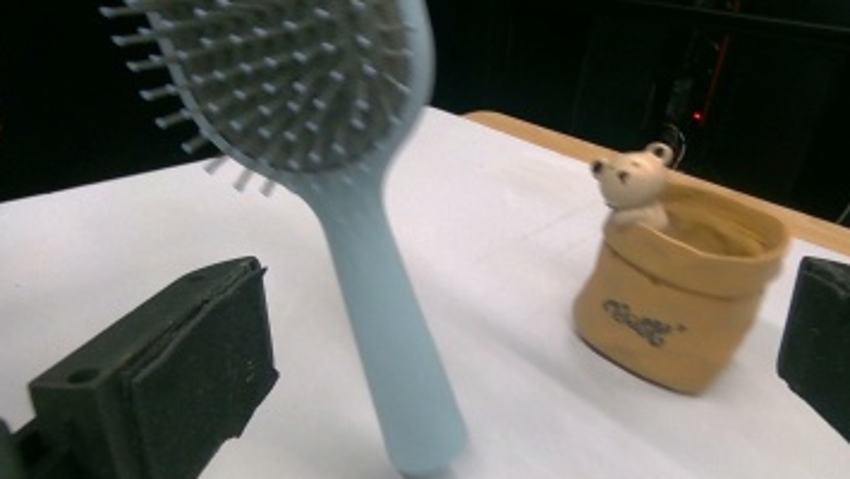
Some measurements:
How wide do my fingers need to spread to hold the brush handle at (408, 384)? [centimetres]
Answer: 2.4 centimetres
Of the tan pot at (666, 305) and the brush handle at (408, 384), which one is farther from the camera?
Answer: the tan pot
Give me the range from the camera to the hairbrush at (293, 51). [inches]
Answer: 5.3 inches
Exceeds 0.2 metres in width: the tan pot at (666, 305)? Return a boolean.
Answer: false
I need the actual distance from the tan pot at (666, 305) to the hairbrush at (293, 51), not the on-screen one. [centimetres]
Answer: 17.3 centimetres
